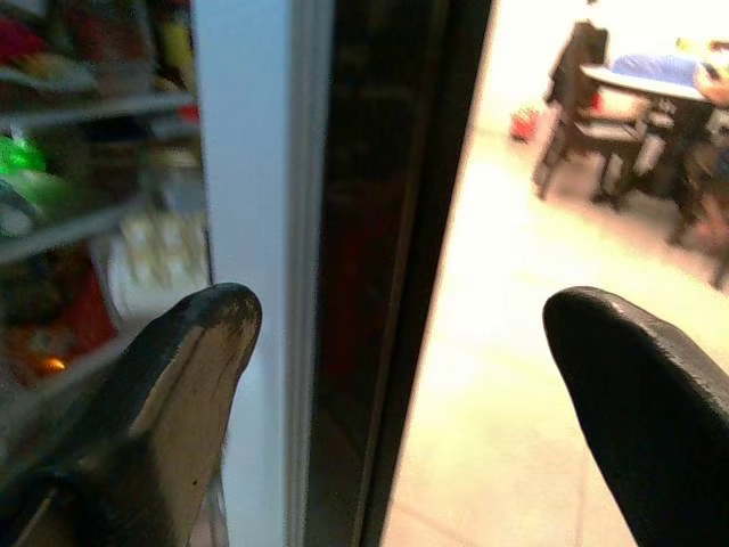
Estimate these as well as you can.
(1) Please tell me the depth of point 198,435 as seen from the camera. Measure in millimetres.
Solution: 70 millimetres.
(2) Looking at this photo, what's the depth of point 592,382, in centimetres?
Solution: 8.5 centimetres.
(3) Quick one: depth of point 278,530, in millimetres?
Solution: 274 millimetres.
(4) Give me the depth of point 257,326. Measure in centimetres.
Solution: 10.3 centimetres.
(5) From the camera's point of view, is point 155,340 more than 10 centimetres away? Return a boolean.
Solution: False
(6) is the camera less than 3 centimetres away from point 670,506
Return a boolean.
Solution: False
